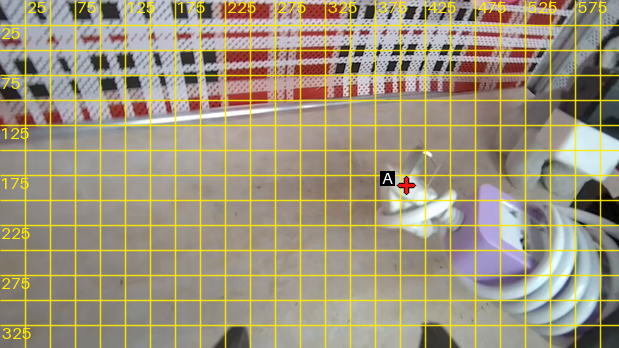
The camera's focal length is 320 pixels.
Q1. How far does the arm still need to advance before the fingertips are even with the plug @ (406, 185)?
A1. approximately 92 mm

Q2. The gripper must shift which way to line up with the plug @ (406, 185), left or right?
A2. right

